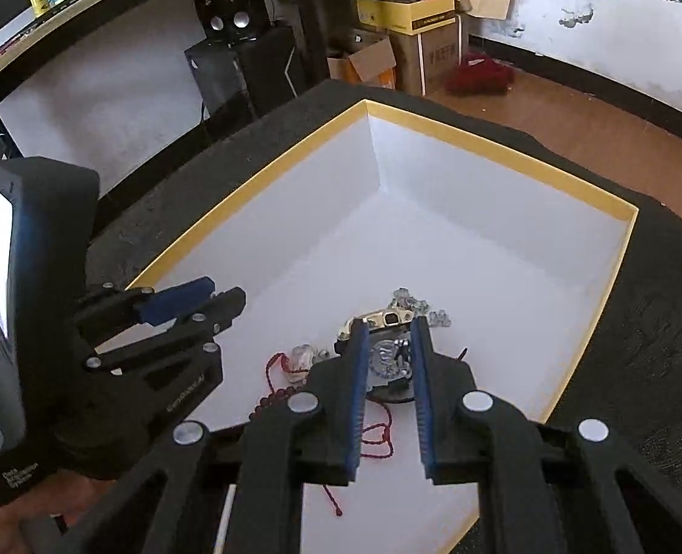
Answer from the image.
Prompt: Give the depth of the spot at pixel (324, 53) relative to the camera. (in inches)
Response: 34.1 in.

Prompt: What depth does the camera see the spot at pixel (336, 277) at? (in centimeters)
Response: The depth is 33.0 cm.

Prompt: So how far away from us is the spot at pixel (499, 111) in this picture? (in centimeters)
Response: It's 114.5 cm away.

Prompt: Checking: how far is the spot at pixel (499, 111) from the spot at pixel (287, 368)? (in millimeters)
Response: My estimate is 1229 mm.

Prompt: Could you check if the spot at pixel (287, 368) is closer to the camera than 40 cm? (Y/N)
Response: Y

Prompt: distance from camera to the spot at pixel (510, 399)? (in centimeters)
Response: Close to 23.7 cm.

